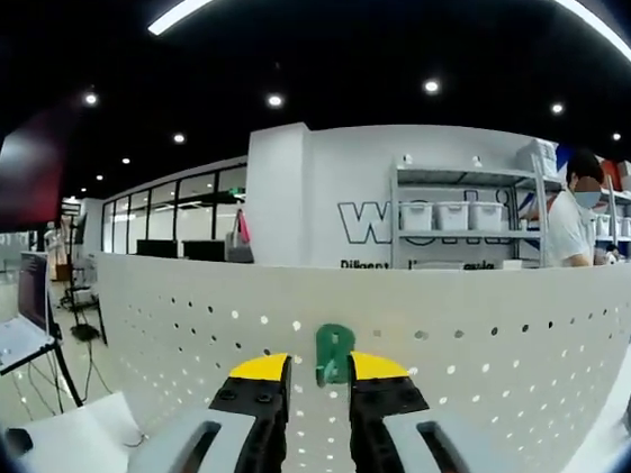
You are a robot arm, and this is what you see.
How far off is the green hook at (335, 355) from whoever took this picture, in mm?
approx. 139 mm
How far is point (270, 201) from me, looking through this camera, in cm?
approx. 261.6 cm
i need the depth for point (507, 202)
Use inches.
approx. 80.3 in
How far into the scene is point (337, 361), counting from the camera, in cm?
approx. 13.8 cm
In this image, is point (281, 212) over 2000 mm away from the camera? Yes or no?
yes
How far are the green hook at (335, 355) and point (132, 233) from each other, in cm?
approx. 607.8 cm
